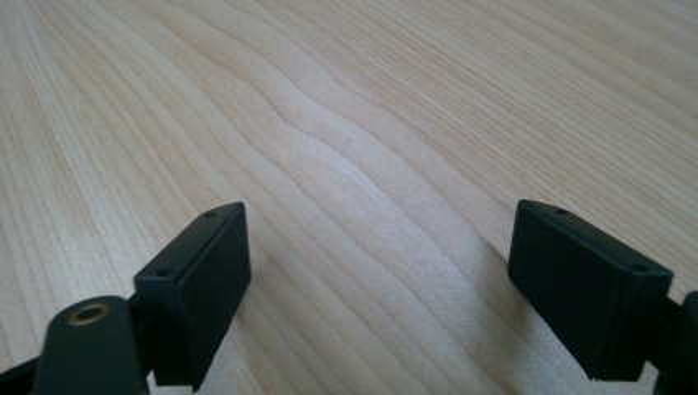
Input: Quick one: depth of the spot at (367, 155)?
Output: 12.4 cm.
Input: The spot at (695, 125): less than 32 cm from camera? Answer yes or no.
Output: Yes.
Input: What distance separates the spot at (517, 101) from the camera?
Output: 13.7 cm.
